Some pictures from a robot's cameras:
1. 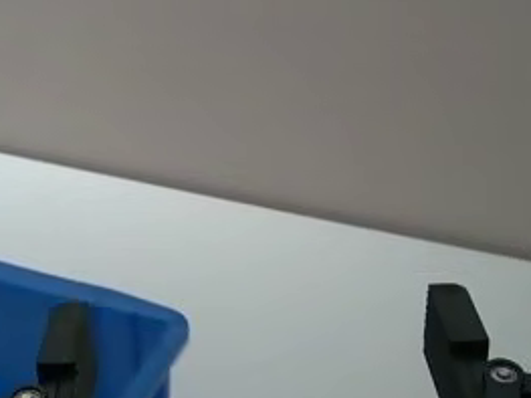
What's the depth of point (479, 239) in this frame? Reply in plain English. The camera is 586mm from point (479, 239).
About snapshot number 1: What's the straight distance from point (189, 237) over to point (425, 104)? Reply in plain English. Looks like 193mm.
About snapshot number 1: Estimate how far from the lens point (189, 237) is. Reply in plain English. It's about 582mm away.
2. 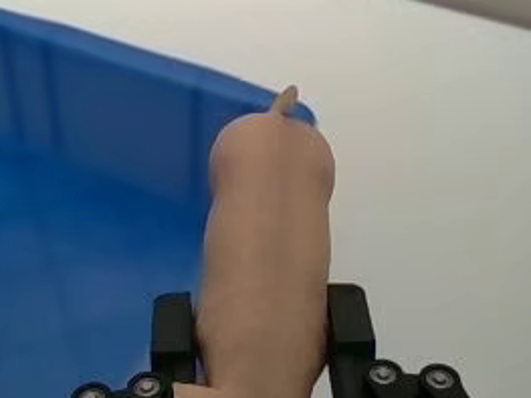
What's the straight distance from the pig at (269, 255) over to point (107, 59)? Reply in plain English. My estimate is 187mm.
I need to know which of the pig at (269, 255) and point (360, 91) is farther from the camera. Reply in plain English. Point (360, 91) is farther.
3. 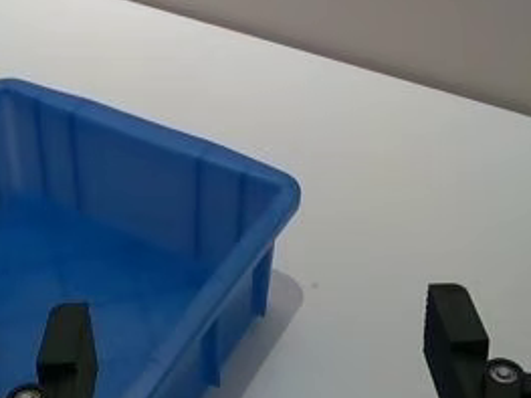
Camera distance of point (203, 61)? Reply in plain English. It's about 564mm away.
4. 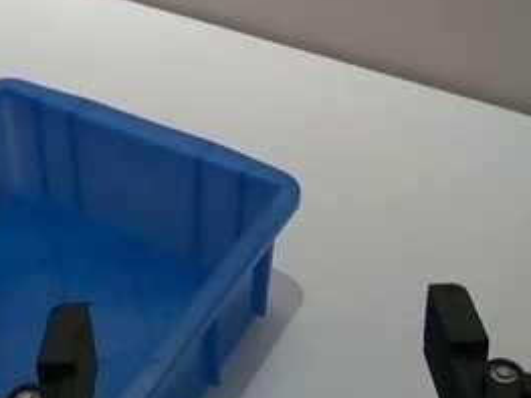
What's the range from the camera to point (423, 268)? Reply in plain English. About 427mm from the camera.
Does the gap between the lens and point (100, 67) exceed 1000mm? no
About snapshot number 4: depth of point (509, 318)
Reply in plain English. I'd say 405mm.
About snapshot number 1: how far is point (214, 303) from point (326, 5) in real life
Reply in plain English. Best guess: 214mm.
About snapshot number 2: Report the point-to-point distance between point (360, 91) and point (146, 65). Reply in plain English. It comes to 150mm.
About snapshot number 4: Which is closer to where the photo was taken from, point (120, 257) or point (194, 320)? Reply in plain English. Should be point (194, 320).
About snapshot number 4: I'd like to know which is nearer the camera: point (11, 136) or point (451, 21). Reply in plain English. Point (11, 136) is in front.
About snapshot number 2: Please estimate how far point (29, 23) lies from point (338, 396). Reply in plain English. approx 242mm
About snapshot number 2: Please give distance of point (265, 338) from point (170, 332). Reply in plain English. It's about 19mm.
